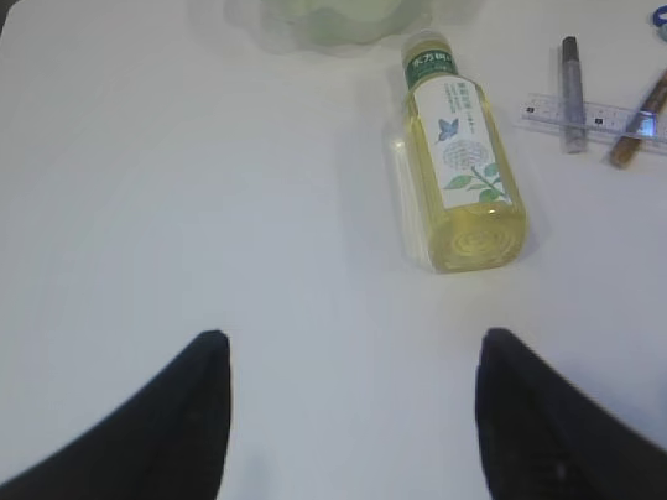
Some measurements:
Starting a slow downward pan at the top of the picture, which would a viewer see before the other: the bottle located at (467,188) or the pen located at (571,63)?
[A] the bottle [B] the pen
[B]

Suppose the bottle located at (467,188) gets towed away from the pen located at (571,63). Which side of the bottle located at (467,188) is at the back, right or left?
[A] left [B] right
[B]

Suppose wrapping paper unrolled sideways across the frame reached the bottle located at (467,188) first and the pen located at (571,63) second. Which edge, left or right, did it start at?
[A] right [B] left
[B]

